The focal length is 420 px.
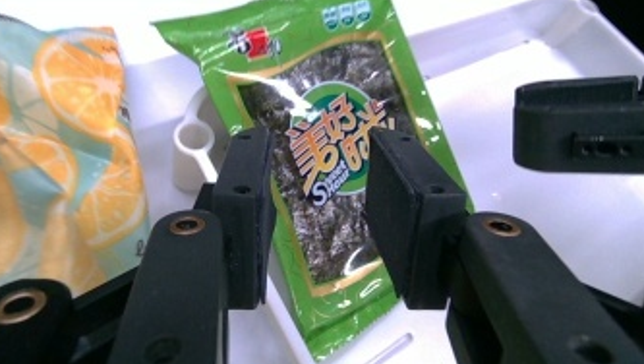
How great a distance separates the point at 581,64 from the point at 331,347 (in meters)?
0.292

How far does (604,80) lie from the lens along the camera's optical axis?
0.539ft

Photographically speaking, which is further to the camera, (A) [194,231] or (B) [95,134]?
(B) [95,134]

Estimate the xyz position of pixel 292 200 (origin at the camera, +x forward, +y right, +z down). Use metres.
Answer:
(0.171, -0.012, 0.007)

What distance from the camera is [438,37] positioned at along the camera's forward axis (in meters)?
0.263

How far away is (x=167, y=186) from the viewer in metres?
0.191

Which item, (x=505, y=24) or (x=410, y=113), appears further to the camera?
(x=505, y=24)

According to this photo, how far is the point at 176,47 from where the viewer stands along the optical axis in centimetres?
15.8

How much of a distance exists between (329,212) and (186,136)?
0.067m

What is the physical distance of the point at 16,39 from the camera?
146 millimetres

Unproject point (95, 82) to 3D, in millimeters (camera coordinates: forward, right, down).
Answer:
(157, -89, -39)

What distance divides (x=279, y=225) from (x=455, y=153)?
5.46 inches

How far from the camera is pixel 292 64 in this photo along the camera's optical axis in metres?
0.177

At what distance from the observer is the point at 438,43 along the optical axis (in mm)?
268

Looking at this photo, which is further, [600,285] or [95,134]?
[600,285]

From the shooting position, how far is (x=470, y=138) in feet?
0.879

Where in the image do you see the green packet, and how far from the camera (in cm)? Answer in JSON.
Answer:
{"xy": [322, 151], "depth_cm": 18.1}

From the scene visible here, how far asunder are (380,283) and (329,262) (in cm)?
2.6
